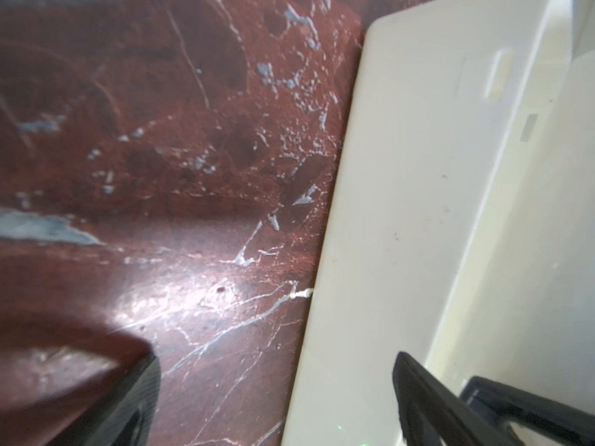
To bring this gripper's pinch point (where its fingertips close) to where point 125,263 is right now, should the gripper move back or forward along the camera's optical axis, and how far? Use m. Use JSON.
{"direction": "back", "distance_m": 0.019}

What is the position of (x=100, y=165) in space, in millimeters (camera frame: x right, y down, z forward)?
(-55, -15, 65)

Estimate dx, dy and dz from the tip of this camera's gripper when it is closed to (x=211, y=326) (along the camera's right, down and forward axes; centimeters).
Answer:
(-3.0, -0.7, 1.3)

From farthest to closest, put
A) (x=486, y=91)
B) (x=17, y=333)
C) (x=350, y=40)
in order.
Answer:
(x=350, y=40) → (x=486, y=91) → (x=17, y=333)

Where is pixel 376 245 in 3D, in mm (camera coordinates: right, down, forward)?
(37, 10, 125)

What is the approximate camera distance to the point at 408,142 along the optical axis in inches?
4.41

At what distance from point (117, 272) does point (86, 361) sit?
30mm

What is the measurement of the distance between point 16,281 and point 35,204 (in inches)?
0.79

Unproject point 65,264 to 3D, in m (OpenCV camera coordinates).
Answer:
(-0.066, 0.011, 0.065)

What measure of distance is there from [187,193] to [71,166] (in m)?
0.03

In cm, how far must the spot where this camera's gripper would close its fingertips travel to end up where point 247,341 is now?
3.8

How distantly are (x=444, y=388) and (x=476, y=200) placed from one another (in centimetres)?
6.2

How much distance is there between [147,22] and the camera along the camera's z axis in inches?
2.50

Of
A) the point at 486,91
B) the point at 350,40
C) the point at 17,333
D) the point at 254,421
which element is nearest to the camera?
the point at 17,333

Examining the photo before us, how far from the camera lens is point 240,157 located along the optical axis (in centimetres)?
9.5

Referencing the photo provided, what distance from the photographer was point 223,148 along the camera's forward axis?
8.9cm

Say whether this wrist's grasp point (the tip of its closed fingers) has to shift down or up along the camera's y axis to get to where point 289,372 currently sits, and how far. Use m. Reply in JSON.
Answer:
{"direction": "down", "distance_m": 0.042}

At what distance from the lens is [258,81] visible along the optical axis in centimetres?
9.1

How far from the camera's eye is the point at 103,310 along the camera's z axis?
75 millimetres

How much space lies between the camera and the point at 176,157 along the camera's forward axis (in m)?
0.08

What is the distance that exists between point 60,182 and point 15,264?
23 mm

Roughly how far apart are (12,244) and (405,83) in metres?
0.14

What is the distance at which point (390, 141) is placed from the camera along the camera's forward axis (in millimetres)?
117

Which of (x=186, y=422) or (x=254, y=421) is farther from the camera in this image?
(x=254, y=421)

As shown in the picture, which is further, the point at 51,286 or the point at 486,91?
the point at 486,91

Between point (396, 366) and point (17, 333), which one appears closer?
point (17, 333)

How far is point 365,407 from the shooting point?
0.14m
